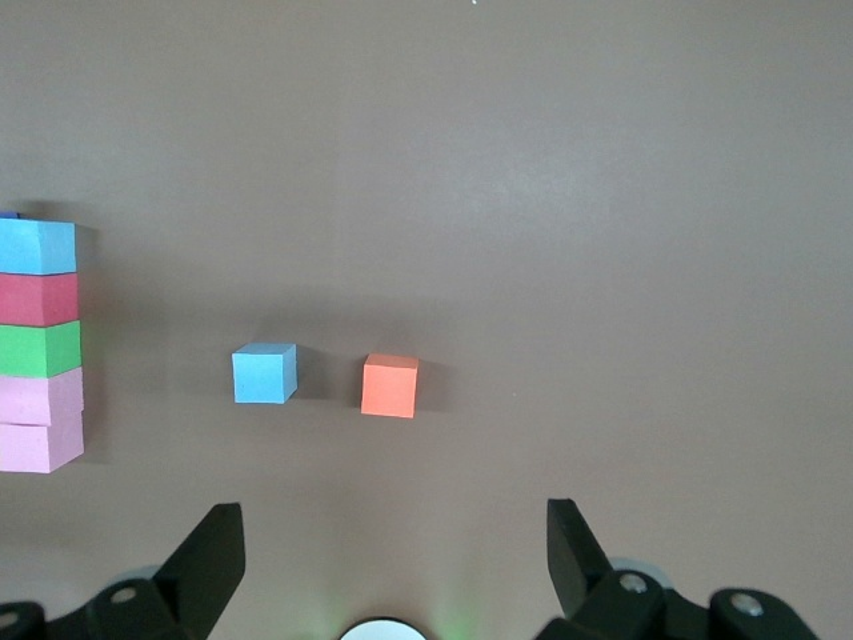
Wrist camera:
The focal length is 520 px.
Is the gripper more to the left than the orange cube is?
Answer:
No.
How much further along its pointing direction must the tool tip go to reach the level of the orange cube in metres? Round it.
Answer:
0.43 metres ahead.
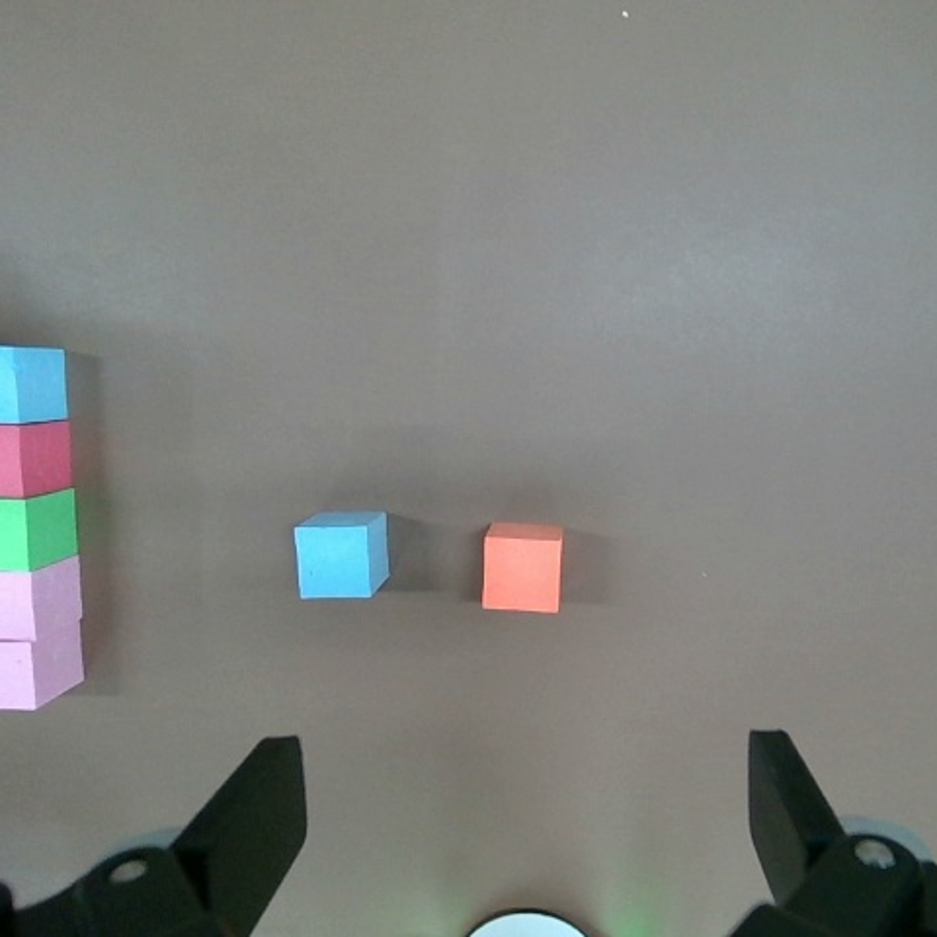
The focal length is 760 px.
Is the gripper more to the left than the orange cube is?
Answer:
No.
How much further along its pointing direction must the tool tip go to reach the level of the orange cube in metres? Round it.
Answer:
0.44 metres ahead.
